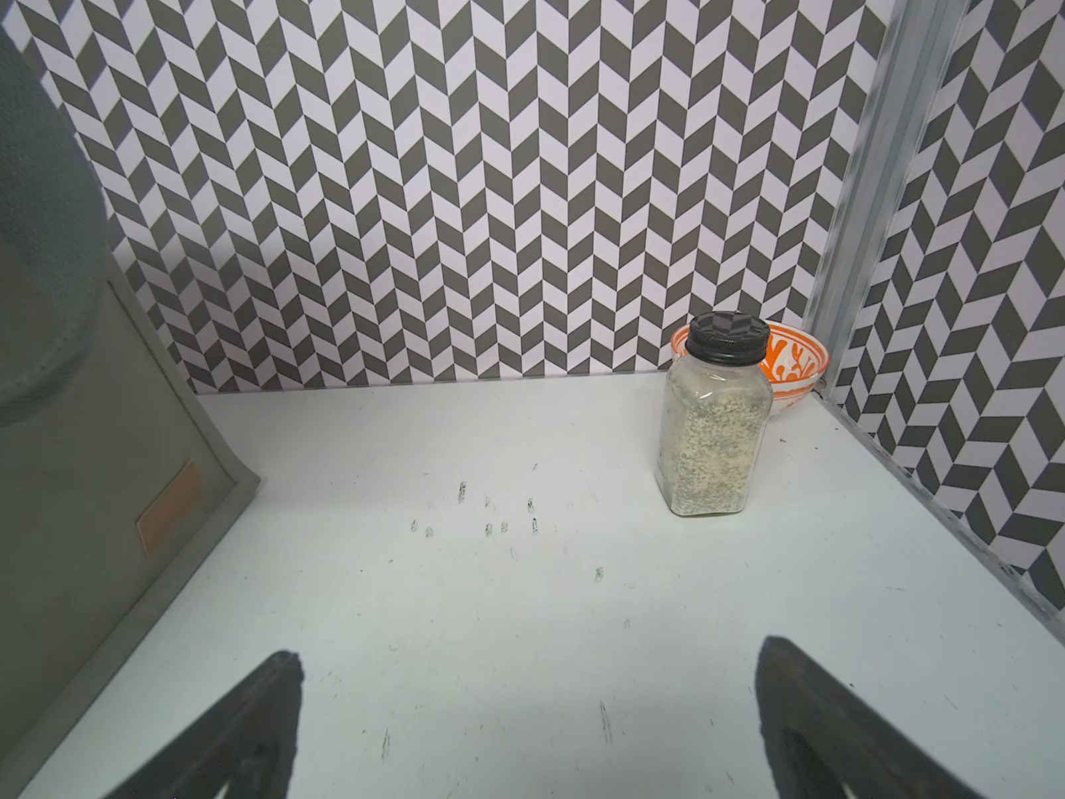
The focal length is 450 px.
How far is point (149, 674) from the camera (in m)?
0.234
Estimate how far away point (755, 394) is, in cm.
25.3
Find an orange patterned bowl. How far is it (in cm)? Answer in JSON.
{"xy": [798, 359], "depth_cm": 37.6}
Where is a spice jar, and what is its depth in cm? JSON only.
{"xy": [718, 395], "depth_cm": 25.3}
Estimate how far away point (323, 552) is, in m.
0.298
